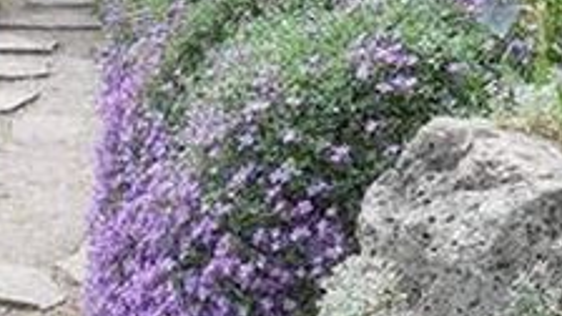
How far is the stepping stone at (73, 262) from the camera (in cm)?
403.3
